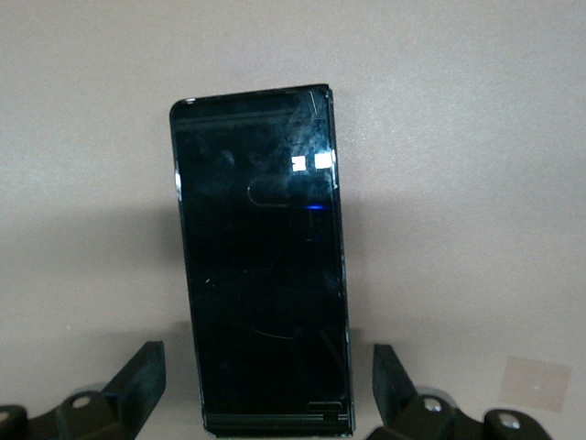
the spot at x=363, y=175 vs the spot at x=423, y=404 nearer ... the spot at x=423, y=404
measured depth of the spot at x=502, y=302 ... 16.4 cm
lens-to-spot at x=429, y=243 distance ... 16.3 cm
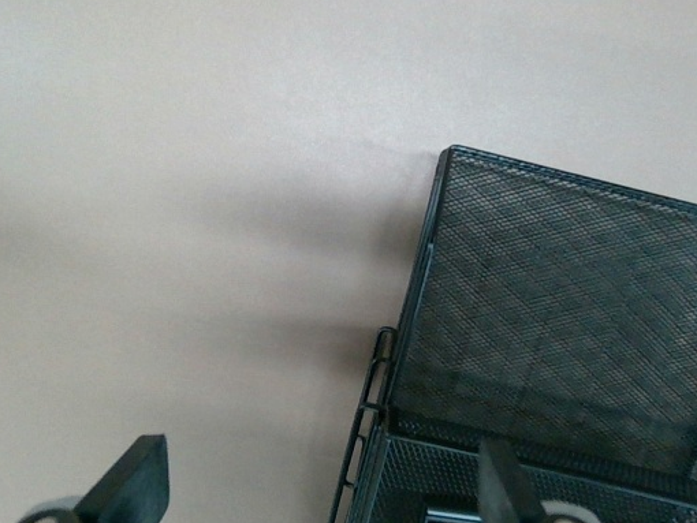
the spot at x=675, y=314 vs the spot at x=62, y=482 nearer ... the spot at x=675, y=314
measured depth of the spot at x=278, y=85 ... 36.6 cm
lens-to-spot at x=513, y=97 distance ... 35.4 cm
